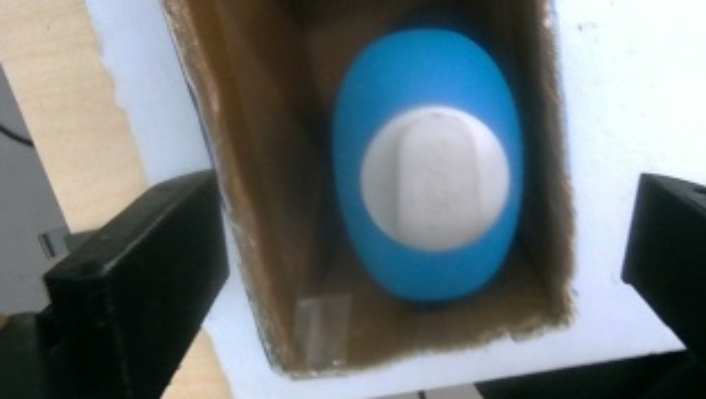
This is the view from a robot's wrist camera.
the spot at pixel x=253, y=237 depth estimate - 15.1cm
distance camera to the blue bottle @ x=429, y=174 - 10.1cm
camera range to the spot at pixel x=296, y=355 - 16.4cm
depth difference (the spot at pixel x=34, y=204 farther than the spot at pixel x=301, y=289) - 95.2cm
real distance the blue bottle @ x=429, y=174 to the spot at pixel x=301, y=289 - 9.8cm
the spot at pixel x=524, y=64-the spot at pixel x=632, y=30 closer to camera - the spot at pixel x=524, y=64
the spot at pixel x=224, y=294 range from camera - 34.6cm
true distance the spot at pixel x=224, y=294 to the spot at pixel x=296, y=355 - 19.5cm
